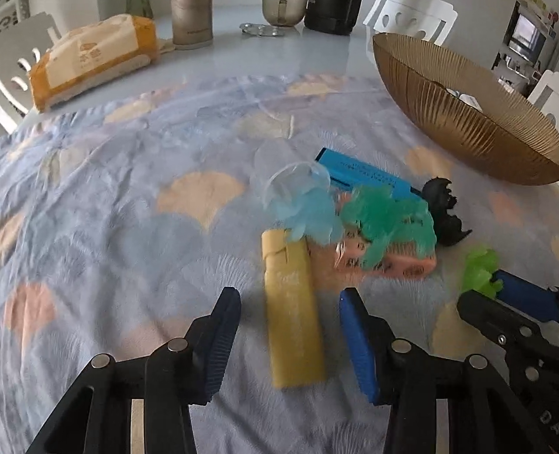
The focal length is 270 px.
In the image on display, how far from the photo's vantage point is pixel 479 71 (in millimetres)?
256

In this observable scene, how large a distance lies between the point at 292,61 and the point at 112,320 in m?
0.355

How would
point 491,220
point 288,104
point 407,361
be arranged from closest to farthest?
point 407,361 → point 491,220 → point 288,104

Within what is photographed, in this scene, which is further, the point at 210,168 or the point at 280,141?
the point at 280,141

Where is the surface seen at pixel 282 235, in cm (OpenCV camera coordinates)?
(0.1, 0.4, 13.6)

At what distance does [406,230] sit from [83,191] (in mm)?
210

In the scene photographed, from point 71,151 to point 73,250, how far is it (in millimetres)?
113

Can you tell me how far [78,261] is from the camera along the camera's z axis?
0.127 metres

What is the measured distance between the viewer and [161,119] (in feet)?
0.689

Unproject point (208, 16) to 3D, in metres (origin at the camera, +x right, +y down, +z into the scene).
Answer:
(-0.118, -0.339, 0.324)

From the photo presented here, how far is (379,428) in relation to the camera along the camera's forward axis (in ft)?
0.299

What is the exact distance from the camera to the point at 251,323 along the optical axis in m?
0.120

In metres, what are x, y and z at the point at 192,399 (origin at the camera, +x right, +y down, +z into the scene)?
(-0.025, 0.049, 0.063)

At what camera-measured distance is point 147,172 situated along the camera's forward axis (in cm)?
17.1

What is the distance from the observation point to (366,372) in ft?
0.233

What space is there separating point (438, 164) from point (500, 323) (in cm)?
15.8

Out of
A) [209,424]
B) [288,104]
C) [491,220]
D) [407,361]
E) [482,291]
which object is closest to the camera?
[407,361]

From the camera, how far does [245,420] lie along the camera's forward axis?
0.304 ft

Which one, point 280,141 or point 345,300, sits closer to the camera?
point 345,300

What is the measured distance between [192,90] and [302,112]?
0.390ft

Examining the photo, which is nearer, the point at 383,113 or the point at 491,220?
the point at 491,220

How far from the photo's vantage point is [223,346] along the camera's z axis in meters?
0.090

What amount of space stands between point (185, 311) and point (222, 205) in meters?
0.068
